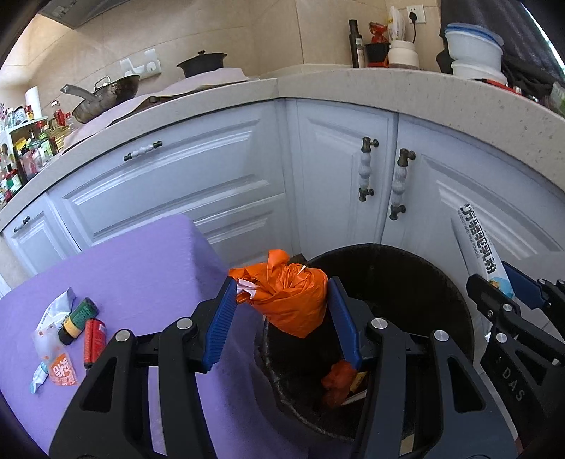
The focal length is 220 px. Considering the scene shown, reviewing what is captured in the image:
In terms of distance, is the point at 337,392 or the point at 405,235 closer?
the point at 337,392

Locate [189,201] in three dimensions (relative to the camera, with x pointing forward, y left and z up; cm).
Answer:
(61.0, 28.2, 8.2)

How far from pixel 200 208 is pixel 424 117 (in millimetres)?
618

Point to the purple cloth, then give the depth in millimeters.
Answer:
[134, 268], 220 millimeters

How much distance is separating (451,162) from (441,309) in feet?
0.677

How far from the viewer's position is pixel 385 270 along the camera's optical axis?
0.313 m

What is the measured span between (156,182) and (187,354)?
1.966ft

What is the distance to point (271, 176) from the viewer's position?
678 mm

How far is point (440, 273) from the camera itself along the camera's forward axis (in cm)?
25.0

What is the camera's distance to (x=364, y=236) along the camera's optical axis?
0.444m

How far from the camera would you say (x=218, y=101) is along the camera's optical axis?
0.470 metres

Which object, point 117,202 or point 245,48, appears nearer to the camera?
point 117,202

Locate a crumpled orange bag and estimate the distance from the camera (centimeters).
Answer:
(290, 300), 10.6 centimeters

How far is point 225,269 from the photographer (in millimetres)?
356

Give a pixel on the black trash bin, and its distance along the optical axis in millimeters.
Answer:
(406,258), 288 millimeters

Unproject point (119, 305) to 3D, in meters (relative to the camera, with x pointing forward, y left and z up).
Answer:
(0.175, 0.176, -0.083)

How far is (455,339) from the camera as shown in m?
0.195

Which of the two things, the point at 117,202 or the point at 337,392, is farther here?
the point at 117,202

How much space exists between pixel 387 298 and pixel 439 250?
12.2 centimetres

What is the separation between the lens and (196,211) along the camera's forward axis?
25.06 inches
